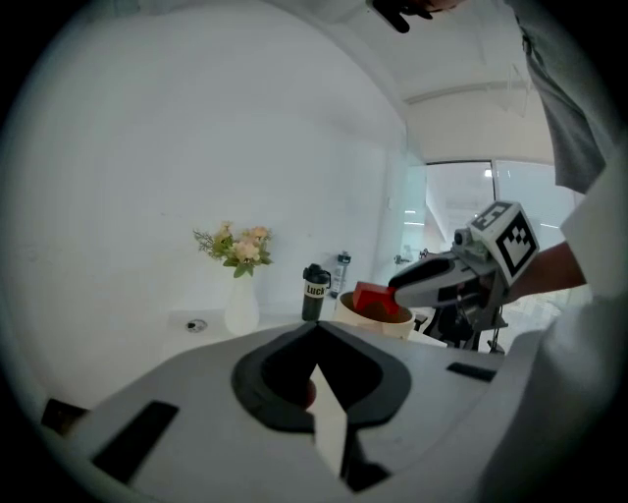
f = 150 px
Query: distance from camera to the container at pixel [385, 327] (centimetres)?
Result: 22.0 cm
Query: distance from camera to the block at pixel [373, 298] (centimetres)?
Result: 18.9 cm
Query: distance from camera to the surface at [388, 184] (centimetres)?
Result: 102.3 cm
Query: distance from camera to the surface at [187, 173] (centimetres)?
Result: 34.3 cm
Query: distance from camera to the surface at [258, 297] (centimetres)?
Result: 55.6 cm
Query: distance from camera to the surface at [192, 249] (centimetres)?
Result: 39.1 cm
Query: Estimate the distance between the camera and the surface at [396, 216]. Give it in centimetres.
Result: 117.6 cm
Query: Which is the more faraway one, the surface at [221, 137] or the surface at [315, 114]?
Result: the surface at [315, 114]
